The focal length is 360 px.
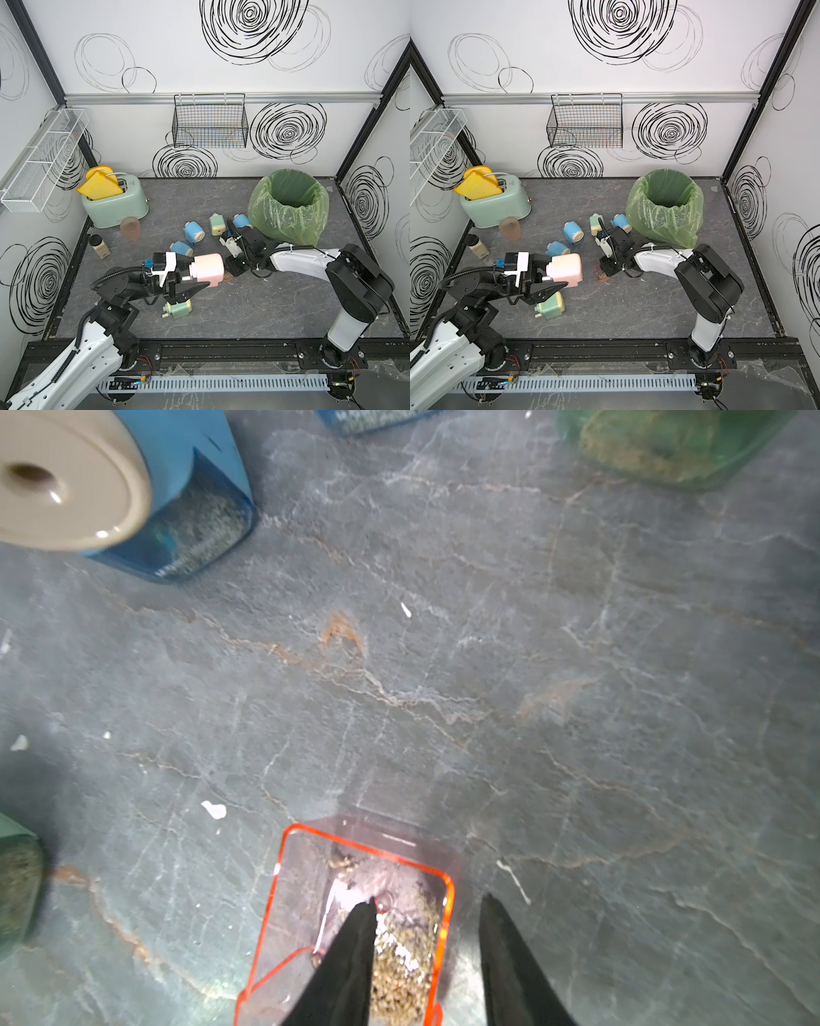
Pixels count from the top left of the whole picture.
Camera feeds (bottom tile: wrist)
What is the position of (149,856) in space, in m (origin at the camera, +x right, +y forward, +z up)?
(-0.108, 0.154, -0.054)

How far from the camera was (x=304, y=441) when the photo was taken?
0.140m

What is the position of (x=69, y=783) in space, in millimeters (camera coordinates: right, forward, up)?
(-155, 169, -28)

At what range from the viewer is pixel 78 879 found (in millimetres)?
165

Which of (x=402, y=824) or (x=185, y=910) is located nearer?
(x=402, y=824)

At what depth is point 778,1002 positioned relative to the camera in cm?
9.0

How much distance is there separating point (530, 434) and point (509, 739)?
0.094 meters

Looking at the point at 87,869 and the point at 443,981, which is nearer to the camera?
the point at 443,981

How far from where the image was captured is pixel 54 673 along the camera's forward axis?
17.5cm

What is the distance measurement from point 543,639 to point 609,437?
56 mm

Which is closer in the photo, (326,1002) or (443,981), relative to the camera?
(326,1002)

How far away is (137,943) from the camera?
6.07 inches

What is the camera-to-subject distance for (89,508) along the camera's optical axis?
103 mm

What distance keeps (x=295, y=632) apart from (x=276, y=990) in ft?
0.409

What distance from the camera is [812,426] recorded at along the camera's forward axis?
9.2 cm

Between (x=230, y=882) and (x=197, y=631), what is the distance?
3.75 inches

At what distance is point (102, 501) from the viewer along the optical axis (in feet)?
0.338

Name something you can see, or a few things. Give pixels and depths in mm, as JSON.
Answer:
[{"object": "tray", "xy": [304, 894], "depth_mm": 132}]
